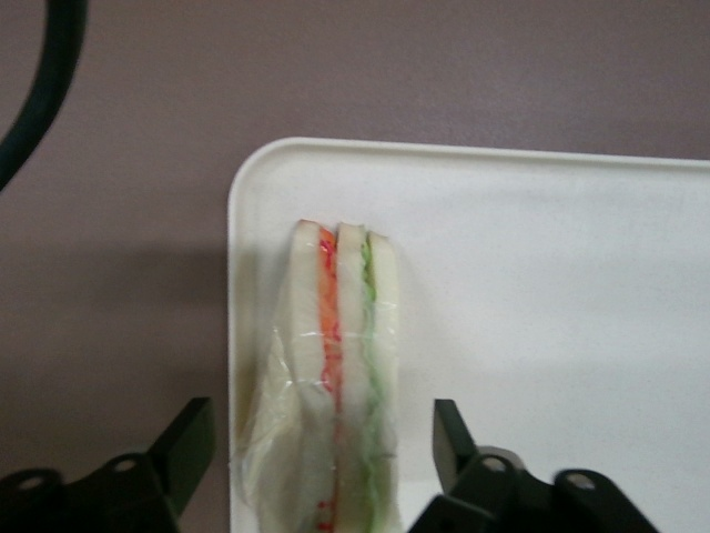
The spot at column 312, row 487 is 7 centimeters above the tabletop.
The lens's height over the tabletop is 22 centimeters.
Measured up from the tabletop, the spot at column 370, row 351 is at 4 centimeters.
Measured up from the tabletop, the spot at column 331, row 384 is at 5 centimeters.
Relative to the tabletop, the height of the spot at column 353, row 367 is 5 centimeters.
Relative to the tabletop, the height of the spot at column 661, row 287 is 0 centimeters.
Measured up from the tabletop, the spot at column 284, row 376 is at 4 centimeters.
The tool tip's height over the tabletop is 7 centimeters.
